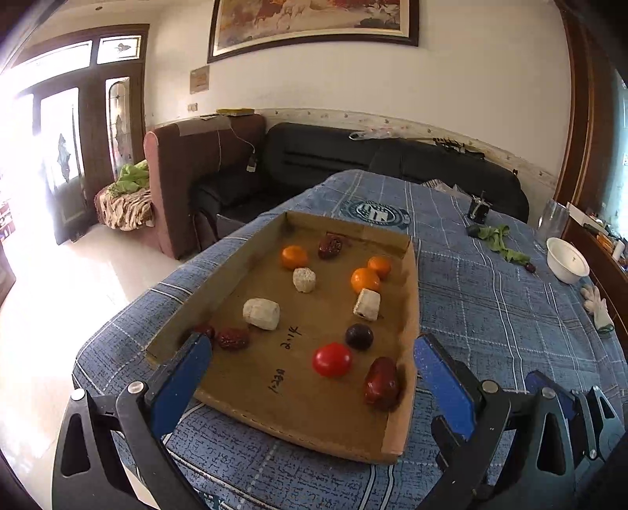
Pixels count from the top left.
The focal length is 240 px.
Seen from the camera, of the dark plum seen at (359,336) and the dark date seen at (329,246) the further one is the dark date.
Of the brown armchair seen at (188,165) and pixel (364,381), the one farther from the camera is the brown armchair seen at (188,165).
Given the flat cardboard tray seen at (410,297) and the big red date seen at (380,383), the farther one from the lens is the flat cardboard tray.
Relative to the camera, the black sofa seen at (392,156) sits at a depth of 128.3 centimetres.
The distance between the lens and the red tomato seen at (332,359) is 18.2 centimetres.
